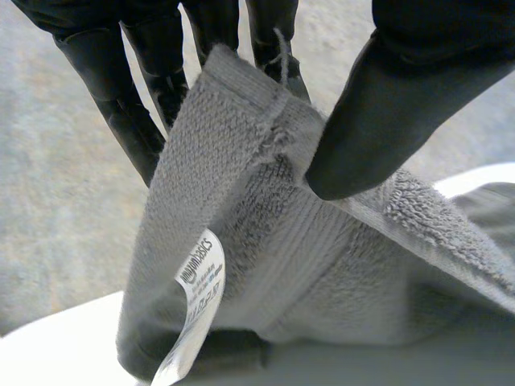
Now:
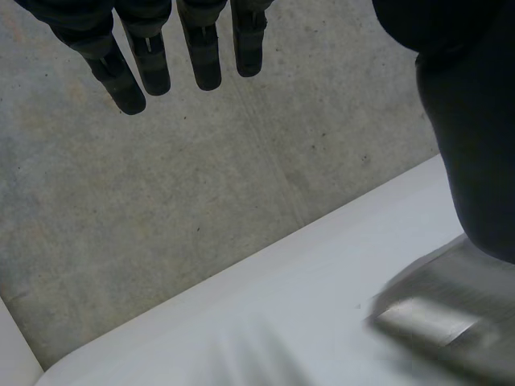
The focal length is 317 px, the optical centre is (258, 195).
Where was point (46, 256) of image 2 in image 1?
[26, 218]
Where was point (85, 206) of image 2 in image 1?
[77, 173]
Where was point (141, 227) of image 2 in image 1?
[130, 204]
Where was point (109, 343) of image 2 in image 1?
[77, 317]
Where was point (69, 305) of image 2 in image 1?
[41, 271]
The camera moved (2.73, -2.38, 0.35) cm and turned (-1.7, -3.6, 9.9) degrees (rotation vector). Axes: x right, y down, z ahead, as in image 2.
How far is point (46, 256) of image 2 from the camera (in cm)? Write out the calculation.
Match in image 1: (26, 218)
Lens distortion: small
With the camera's turn undone = (26, 218) rotated by (1.7, 3.6, -9.9) degrees = (62, 244)
Parallax in x = 62 − 46 = 16 px
Pixels from centre = 62 − 258 = -196 px
Depth = (focal length × move right − pixels from centre × move ahead) / parallax = (317 × 2.73 − (-196) × 0.35) / 16 = (865.41 − (-68.6)) / 16 = 934.01 / 16 = 58.4 cm
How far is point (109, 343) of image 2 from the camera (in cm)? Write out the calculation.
Match in image 1: (77, 317)
Lens distortion: small
With the camera's turn undone = (77, 317) rotated by (1.7, 3.6, -9.9) degrees = (126, 329)
Parallax in x = 126 − 109 = 17 px
Pixels from centre = 126 − 258 = -132 px
Depth = (focal length × move right − pixels from centre × move ahead) / parallax = (317 × 2.73 − (-132) × 0.35) / 17 = (865.41 − (-46.2)) / 17 = 911.61 / 17 = 53.6 cm
